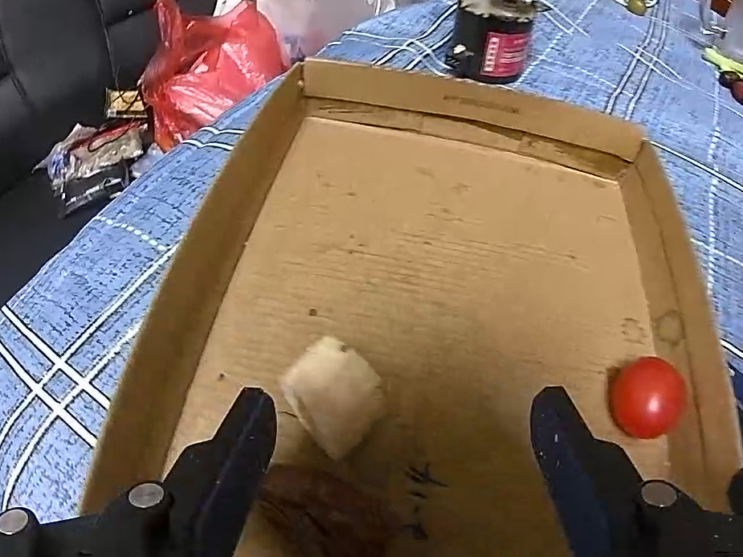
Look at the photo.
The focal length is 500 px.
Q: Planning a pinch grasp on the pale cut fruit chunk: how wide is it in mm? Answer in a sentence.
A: A gripper closing on the pale cut fruit chunk needs an opening of about 32 millimetres.
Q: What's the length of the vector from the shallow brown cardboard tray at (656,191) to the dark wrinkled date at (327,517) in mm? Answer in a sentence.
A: Measured in 3D, the distance from the shallow brown cardboard tray to the dark wrinkled date is 222 millimetres.
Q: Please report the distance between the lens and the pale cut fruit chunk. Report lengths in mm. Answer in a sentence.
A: The camera depth at the pale cut fruit chunk is 142 millimetres.
